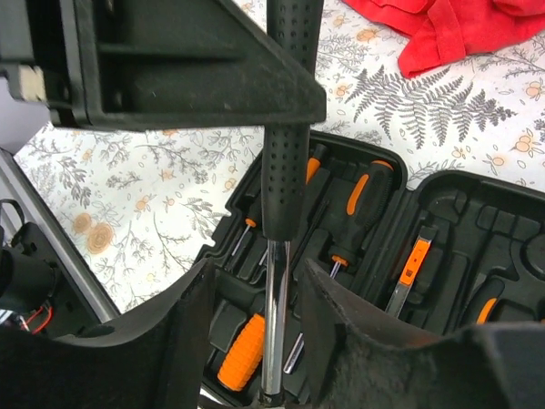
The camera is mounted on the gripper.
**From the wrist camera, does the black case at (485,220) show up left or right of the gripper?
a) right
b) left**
a) right

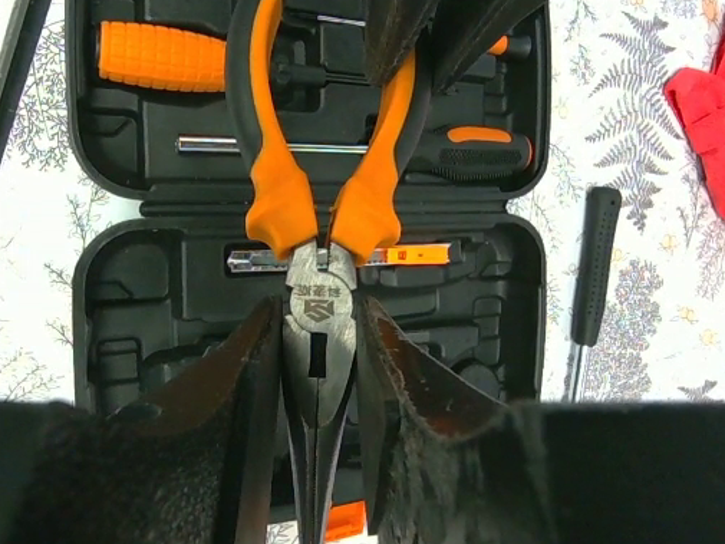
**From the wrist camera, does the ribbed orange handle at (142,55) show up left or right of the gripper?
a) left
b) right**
a) left

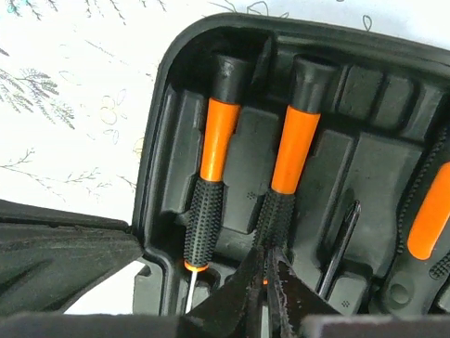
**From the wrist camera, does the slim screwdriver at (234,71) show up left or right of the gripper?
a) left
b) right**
a) left

